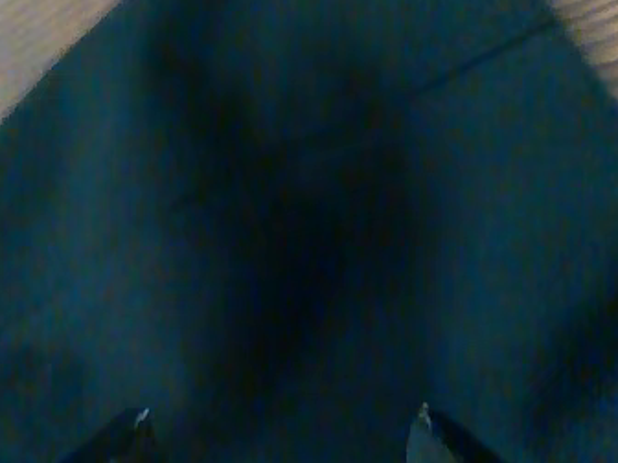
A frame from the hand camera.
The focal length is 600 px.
sensor-to-point at (216, 221) distance ... 12.5 cm
camera range to the point at (252, 105) ... 12.0 cm
the point at (256, 57) distance to camera ... 11.8 cm
spatial distance the point at (274, 406) to the point at (252, 105) ... 6.2 cm
